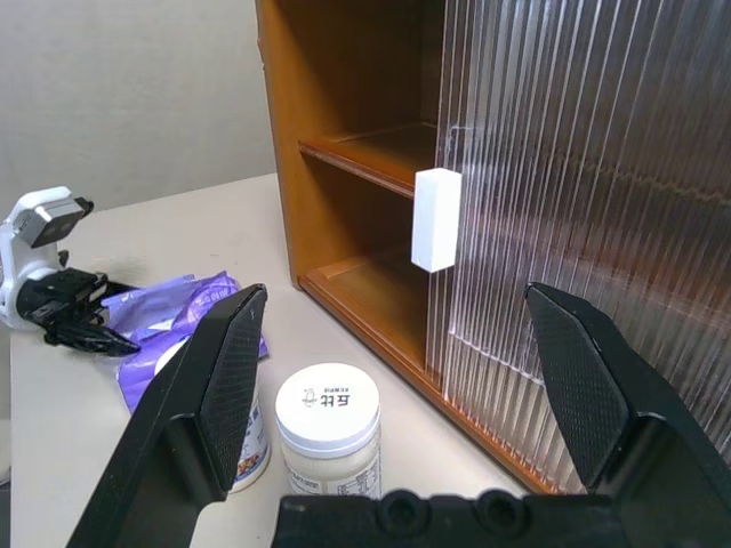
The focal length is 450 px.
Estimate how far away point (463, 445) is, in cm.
27.8
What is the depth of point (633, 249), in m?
0.164
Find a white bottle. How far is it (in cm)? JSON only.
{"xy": [328, 408], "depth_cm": 20.5}
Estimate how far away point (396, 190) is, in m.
0.275
